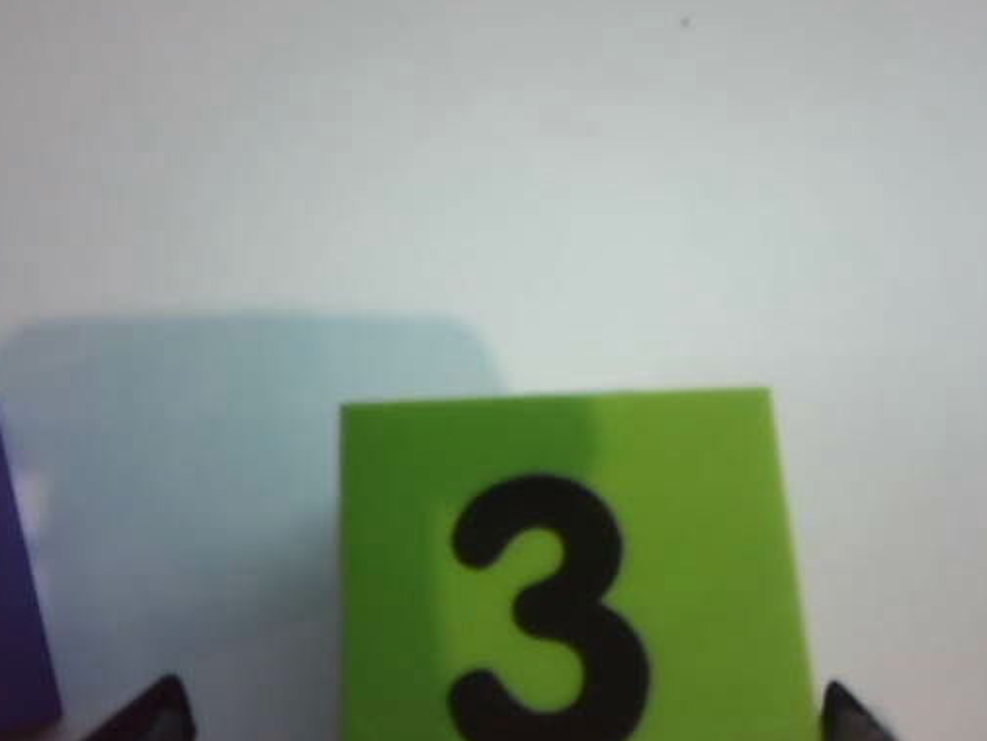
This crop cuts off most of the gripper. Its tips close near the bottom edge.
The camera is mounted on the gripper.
1. am I lined up on the lime green block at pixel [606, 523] to within 4 cm
Return a boolean.
true
2. How far forward of the tool tip is the lime green block, along the tool axis, in cm?
1
